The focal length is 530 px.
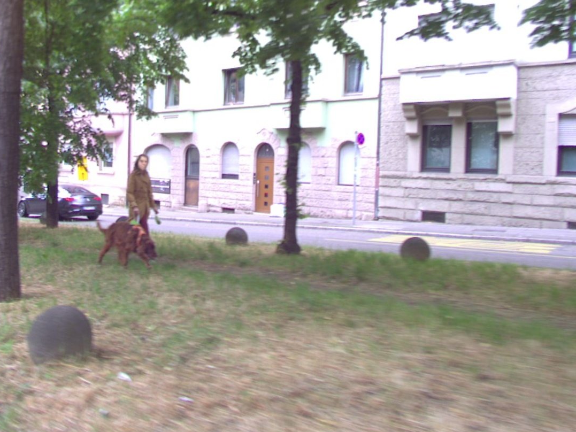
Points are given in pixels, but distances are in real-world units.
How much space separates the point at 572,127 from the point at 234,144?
481 inches

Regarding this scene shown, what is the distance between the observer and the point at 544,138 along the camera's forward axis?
16.5 m

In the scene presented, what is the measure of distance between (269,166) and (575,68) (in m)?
10.9

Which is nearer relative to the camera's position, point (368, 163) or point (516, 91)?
point (516, 91)

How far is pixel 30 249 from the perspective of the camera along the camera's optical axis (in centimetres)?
937

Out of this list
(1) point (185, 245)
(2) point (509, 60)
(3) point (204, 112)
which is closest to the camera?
(1) point (185, 245)

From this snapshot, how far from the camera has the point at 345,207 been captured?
19.9 metres

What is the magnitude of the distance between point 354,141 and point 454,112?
12.0 feet

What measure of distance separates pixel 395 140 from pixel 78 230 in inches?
433

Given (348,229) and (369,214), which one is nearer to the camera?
(348,229)

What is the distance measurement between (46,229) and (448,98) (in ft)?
40.5

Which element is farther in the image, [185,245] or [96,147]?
[96,147]

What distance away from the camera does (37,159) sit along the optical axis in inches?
266

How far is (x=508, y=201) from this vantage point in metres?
17.1

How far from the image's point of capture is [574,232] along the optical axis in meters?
15.6

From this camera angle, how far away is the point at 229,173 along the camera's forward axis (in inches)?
922

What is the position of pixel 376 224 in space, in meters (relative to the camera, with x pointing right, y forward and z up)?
(2.85, 18.34, -0.25)

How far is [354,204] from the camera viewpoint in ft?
64.6

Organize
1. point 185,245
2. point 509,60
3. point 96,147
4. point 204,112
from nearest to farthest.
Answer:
point 185,245
point 96,147
point 509,60
point 204,112

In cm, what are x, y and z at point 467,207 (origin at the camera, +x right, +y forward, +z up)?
(549, 1767, 29)

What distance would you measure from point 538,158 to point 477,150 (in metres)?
1.88

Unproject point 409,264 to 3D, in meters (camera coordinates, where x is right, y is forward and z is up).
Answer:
(1.68, 7.98, -0.65)

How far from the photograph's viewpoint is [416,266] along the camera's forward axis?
7.91m
